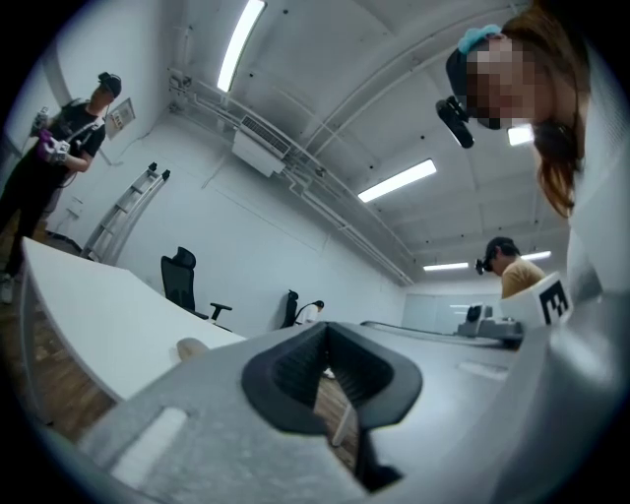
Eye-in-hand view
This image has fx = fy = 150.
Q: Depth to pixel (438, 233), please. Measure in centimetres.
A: Approximately 328 centimetres.
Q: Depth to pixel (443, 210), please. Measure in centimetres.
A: Approximately 260 centimetres.
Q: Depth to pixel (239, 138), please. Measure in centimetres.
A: Approximately 174 centimetres.
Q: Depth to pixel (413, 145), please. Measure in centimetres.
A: Approximately 179 centimetres.
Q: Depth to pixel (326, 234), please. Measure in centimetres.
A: Approximately 315 centimetres.
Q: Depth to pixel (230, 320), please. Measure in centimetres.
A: Approximately 187 centimetres.
